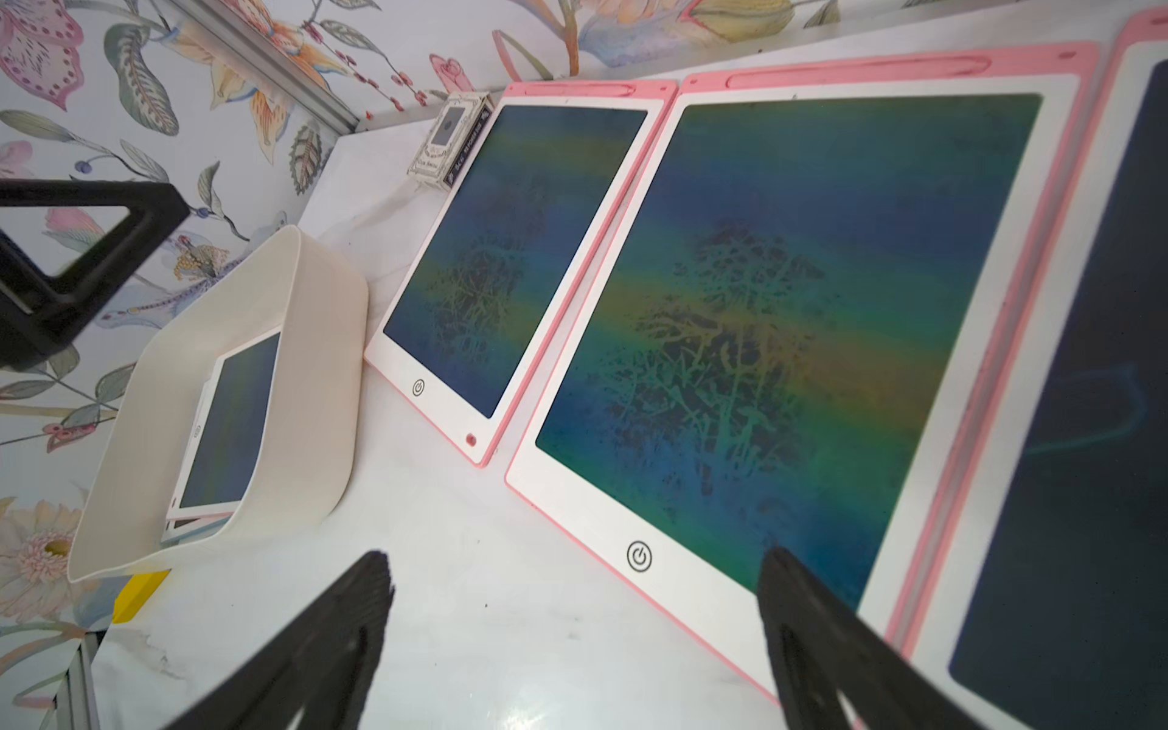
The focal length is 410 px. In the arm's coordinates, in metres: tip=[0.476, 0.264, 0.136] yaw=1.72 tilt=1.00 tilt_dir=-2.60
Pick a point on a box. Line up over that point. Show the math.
Box: at (317, 354)
Going straight down, the gripper lands at: (701, 569)
Offset right in the image ≈ -0.282 m
Offset up in the image ≈ 0.142 m
Image right, in the arm's axes = (cos(yaw), sin(yaw)) = (cos(1.72), sin(1.72)) = (-0.149, 0.989)
Image up, in the arm's axes = (-sin(yaw), cos(yaw)) = (-0.989, -0.149)
Move = offset right · image right + offset up · image up = -0.282 · (-0.149, 0.989) + 0.142 · (-0.989, -0.149) = (-0.098, -0.300) m
New position = tip + move = (0.476, 0.264) + (-0.098, -0.300) = (0.378, -0.036) m
Length of the move = √((-0.098)² + (-0.300)²) = 0.316 m
Lined up already (within 0.02 m)? 0.316 ≥ 0.02, so no
